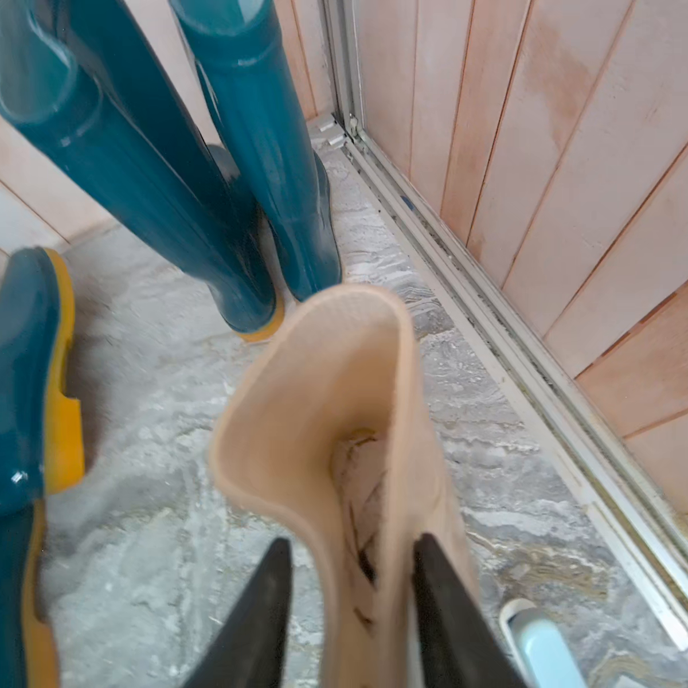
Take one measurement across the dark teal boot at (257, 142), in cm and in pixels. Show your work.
Actual size ≈ 4.4 cm
Edges: (230, 152), (305, 125)
Size in the image = √((305 − 230)² + (152 − 125)²) = 80 px
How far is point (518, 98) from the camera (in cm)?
30.0
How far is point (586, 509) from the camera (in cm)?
31.3
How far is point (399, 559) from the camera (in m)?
0.083
